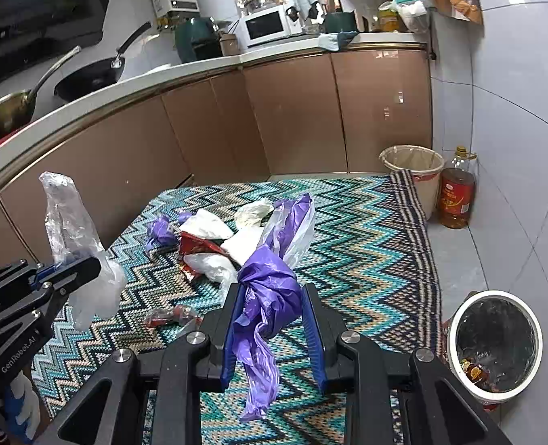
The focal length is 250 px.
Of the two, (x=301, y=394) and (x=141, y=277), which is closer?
(x=301, y=394)

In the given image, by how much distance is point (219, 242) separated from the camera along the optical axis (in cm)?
39.8

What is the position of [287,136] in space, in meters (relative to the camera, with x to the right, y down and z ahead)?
(0.072, -0.451, 1.252)

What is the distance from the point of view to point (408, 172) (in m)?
0.383

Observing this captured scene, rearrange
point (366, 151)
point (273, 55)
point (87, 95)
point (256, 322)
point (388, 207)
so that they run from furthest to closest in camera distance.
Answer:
point (366, 151) → point (273, 55) → point (87, 95) → point (388, 207) → point (256, 322)

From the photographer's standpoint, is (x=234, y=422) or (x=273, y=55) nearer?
(x=234, y=422)

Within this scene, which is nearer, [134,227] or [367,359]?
[367,359]

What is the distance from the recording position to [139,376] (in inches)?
2.27

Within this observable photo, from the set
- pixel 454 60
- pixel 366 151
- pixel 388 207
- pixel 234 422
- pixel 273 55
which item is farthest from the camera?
pixel 366 151

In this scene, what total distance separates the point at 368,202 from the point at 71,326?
54.8 cm

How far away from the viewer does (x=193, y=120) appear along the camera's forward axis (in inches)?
31.77

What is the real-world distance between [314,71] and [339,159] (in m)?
0.473

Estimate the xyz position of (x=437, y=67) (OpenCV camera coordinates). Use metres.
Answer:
(0.655, -0.628, 0.688)

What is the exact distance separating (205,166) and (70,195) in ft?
2.567

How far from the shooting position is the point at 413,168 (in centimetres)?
97.3

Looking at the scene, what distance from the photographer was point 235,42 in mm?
1315

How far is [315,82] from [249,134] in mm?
417

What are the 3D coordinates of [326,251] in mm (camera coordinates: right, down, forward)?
(70, 38, 322)

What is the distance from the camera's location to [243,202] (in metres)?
0.469

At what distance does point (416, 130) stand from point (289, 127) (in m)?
0.646

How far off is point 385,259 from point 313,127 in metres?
1.035

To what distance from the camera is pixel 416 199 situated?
1.154 ft

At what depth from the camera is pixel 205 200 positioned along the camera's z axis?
1.673 ft
